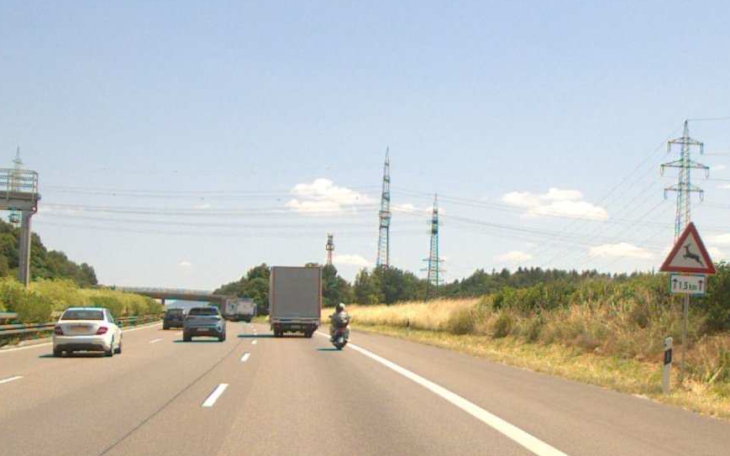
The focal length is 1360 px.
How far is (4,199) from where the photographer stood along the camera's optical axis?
62099mm

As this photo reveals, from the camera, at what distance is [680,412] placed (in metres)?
20.1

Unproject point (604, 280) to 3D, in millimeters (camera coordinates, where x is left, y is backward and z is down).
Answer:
(-9068, -51486, 1902)

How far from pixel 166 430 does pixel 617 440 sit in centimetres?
542

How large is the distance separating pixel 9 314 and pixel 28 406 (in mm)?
31641

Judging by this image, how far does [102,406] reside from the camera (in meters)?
20.1

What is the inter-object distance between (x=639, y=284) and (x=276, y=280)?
2554 centimetres

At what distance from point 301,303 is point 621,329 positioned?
3062 centimetres

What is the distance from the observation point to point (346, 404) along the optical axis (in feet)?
68.6

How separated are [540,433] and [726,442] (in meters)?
2.18

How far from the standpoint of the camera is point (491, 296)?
2975 inches

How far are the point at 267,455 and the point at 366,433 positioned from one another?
2.63 metres

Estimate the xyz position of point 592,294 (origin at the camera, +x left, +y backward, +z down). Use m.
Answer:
(-8.61, -51.42, 2.39)

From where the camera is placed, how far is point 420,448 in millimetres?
14646

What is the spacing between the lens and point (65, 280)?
2699 inches

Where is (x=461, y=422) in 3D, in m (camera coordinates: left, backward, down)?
(-1.28, -17.91, 2.47)

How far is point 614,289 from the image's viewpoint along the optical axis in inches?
1958

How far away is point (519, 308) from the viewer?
63.8m
